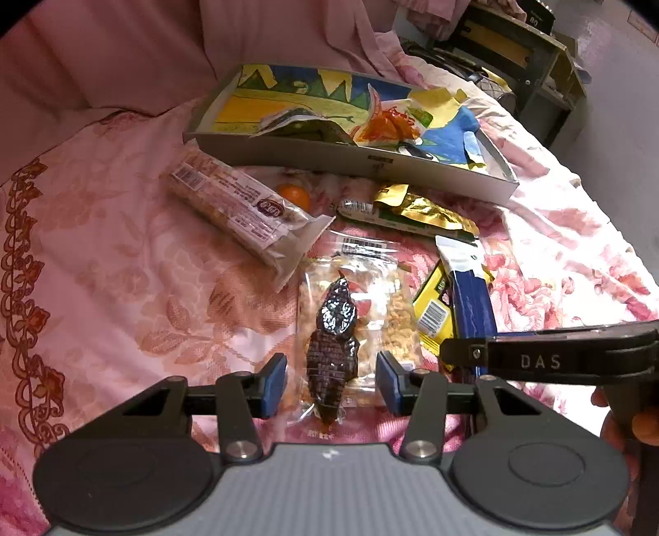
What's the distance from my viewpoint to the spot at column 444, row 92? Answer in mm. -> Approximately 407 mm.
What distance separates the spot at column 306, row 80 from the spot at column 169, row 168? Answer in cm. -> It comes to 30.5 cm.
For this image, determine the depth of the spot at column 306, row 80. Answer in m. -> About 0.390 m.
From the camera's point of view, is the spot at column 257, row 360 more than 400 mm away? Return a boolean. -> false
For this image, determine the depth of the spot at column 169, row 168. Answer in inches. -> 8.0 in or so.
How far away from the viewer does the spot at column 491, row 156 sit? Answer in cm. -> The depth is 33.4 cm.
